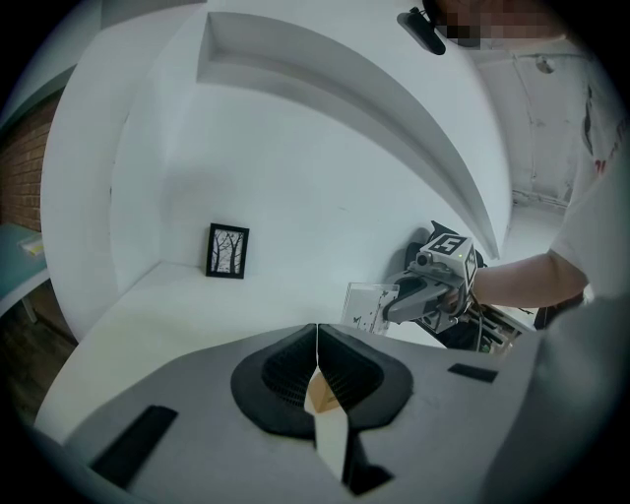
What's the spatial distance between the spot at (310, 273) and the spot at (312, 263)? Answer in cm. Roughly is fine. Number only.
4

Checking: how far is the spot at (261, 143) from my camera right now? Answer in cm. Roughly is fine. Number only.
35

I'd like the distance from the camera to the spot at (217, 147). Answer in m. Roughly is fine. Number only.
0.31

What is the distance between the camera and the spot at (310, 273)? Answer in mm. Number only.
538

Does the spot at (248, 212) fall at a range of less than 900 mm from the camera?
yes

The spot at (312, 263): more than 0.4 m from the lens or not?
yes

